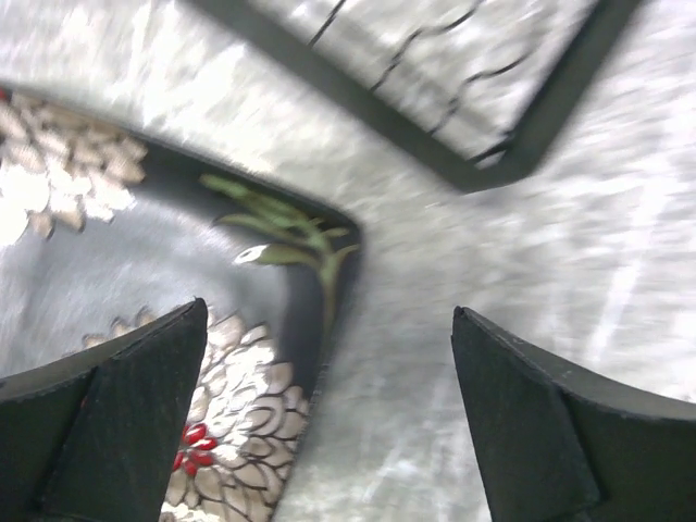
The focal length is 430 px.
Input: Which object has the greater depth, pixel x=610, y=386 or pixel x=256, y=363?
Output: pixel x=256, y=363
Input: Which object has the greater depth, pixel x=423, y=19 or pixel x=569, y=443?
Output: pixel x=423, y=19
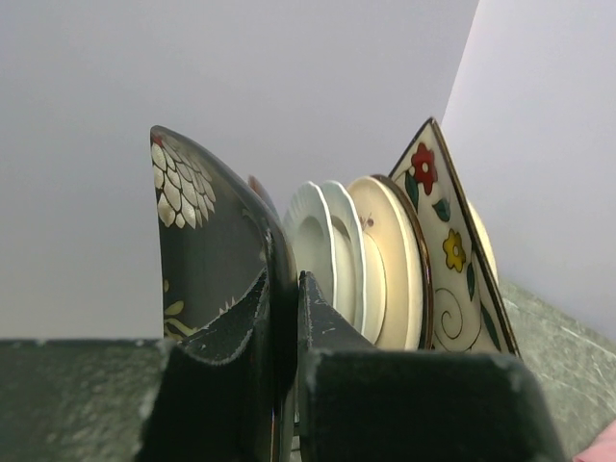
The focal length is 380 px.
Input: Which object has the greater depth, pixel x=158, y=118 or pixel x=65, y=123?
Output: pixel x=158, y=118
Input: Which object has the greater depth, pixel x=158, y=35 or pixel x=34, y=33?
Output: pixel x=158, y=35
